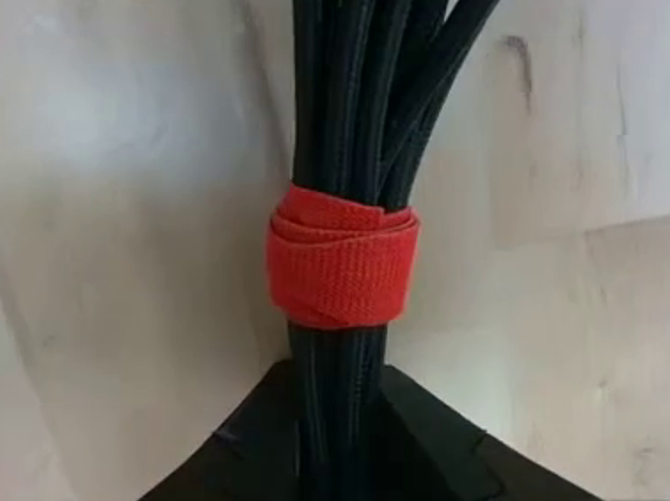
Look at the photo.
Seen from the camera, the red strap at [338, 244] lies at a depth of 79 millimetres.
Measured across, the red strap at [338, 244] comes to 21 millimetres.
